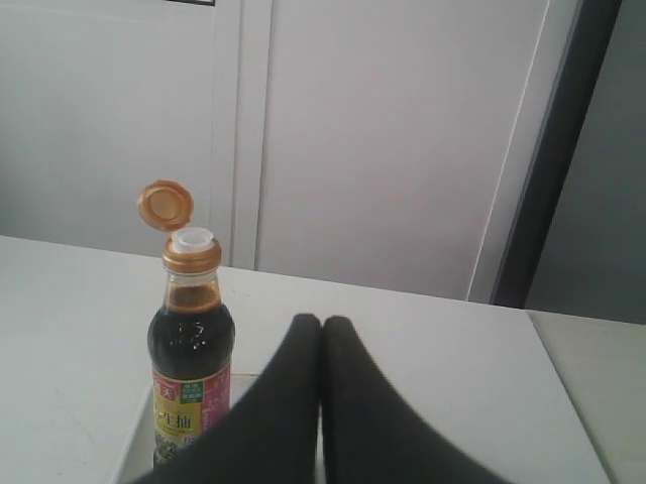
is the spot at pixel column 25, row 335 further away than 0.4 meters from cam Yep.
what is distance between the tray at column 136, row 445 and the bottle at column 189, row 354 Around 0.172 meters.
What distance is there between the open cap at column 166, row 206 and the spot at pixel column 351, row 167? Around 0.803 meters.
From this vantage point, how far off is the bottle at column 189, row 354? Around 0.365 meters.
Please identify which of the open cap at column 166, row 206 and the tray at column 136, row 445 is nearest the camera. The open cap.
